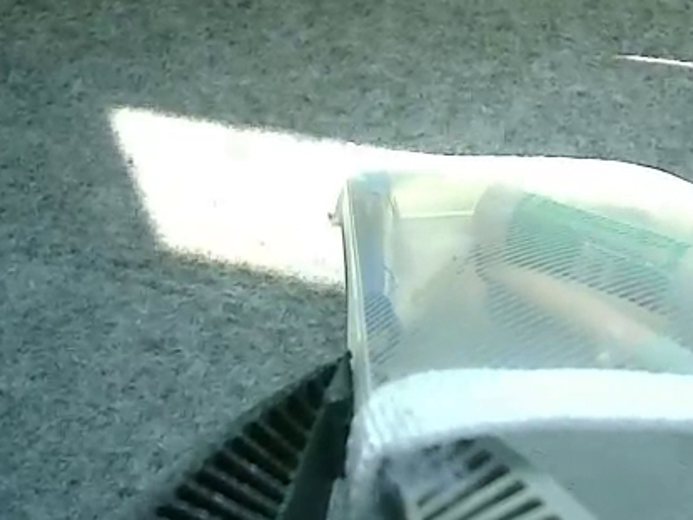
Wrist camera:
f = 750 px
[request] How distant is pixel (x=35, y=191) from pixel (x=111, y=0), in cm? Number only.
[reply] 9.2
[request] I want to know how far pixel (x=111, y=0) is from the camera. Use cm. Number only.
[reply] 31.2
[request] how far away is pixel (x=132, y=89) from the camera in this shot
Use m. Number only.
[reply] 0.291
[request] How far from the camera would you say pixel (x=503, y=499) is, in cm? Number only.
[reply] 9.6
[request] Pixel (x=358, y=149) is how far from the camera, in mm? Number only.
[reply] 273
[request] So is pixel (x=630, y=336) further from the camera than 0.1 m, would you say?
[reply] yes
